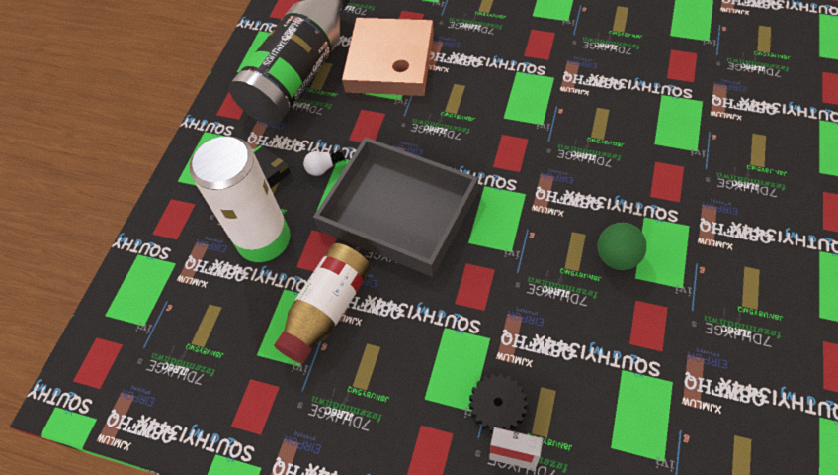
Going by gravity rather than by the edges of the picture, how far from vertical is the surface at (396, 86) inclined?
about 2°

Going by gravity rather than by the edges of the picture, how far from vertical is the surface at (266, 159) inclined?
about 73°

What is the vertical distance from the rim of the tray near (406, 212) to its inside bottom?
about 21 mm

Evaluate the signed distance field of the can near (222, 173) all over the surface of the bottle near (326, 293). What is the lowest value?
about 48 mm

